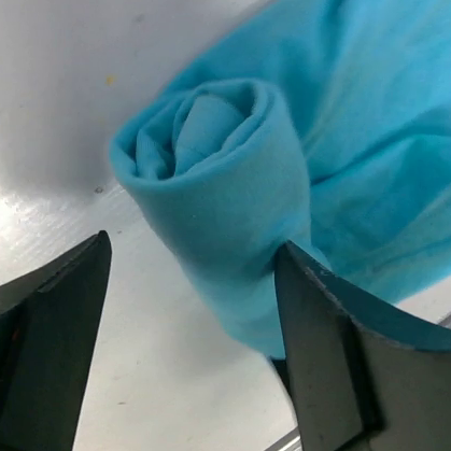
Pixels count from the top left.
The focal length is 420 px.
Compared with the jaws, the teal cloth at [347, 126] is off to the right.
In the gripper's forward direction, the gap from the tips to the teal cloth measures 5.8 cm.
